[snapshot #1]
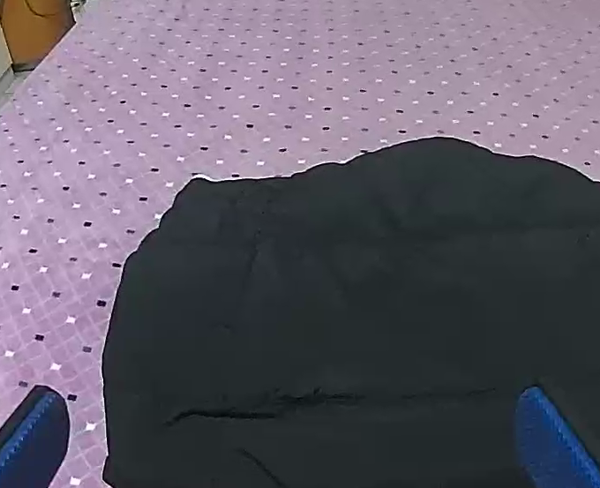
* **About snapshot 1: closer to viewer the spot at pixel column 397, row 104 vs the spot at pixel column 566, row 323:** The spot at pixel column 566, row 323
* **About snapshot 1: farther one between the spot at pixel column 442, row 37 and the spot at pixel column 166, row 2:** The spot at pixel column 166, row 2
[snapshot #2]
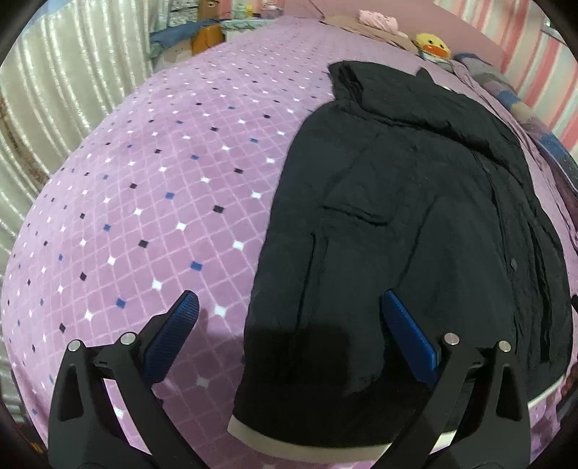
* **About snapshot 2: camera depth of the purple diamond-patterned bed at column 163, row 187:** 7.5 in
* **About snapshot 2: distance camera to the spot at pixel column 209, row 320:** 5.6 in
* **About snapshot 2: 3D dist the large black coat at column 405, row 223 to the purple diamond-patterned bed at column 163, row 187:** 8.5 in
